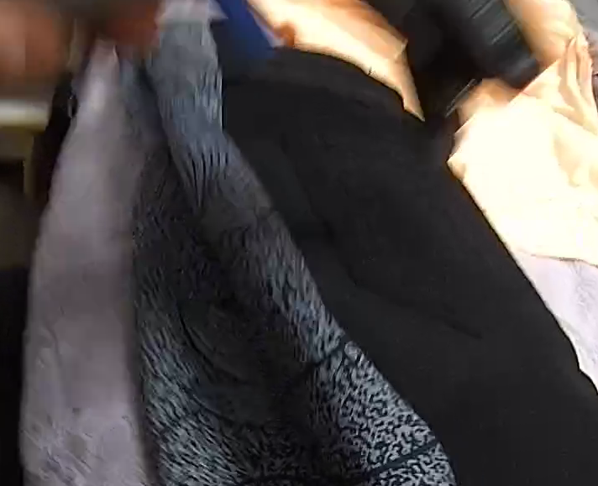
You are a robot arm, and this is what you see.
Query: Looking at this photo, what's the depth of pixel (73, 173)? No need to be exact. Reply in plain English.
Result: Looks like 21 cm.
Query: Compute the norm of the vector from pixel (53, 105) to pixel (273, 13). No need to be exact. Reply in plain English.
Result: Best guess: 66 cm.
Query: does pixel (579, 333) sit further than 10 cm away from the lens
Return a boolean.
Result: true
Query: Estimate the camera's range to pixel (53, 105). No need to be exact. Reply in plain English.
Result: 91 cm, roughly.
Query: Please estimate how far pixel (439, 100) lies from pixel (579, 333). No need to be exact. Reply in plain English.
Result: The distance is about 22 cm.
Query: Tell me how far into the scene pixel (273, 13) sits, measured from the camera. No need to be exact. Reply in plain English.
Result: The camera is 44 cm from pixel (273, 13).
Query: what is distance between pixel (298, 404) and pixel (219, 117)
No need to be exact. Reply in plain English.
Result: Best guess: 13 cm.
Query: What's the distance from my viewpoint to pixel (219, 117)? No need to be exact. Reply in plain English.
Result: 21 cm, roughly.
